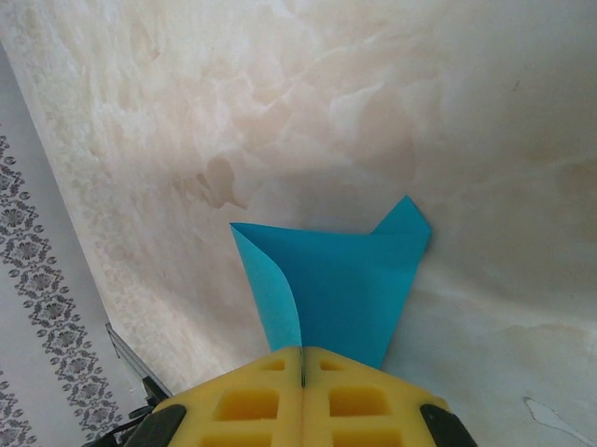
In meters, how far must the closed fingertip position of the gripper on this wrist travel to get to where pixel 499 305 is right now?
0.056

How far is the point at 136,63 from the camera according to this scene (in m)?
0.213

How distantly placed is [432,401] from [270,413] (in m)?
0.031

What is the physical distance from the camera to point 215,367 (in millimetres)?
297

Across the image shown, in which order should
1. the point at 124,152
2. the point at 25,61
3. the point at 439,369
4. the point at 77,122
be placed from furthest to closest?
1. the point at 25,61
2. the point at 77,122
3. the point at 124,152
4. the point at 439,369

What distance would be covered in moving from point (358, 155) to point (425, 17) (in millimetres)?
42

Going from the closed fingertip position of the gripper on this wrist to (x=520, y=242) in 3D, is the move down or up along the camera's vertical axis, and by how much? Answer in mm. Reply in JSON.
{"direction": "up", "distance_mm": 32}

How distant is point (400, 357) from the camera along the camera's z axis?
134 millimetres

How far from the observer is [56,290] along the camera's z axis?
65.0cm

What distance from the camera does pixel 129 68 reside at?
223 millimetres

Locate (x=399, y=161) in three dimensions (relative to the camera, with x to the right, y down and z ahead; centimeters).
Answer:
(2.9, -1.9, 10.6)

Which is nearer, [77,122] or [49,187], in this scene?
[77,122]

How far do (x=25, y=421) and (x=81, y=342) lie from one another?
0.496 feet

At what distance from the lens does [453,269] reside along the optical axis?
10.5 cm

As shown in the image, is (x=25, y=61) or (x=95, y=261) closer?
(x=25, y=61)

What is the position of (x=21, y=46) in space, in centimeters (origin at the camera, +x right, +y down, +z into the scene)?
(-32.3, -21.2, 42.4)

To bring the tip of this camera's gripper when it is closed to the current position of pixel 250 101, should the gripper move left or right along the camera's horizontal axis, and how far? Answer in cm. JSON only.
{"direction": "left", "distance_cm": 2.0}

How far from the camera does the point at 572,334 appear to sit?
8.7 cm

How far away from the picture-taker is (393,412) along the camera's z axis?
2.45 inches

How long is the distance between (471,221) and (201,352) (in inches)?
10.71

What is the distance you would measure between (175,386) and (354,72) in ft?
1.419

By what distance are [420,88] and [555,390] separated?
0.283 ft

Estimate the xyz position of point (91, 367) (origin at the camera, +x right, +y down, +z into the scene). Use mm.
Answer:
(-400, 271, 702)

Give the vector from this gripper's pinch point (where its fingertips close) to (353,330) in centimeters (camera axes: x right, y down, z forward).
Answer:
(1.7, -0.2, 2.6)

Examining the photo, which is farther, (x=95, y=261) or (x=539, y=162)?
(x=95, y=261)

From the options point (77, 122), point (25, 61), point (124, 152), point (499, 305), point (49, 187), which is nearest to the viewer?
point (499, 305)

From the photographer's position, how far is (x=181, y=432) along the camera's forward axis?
0.056m
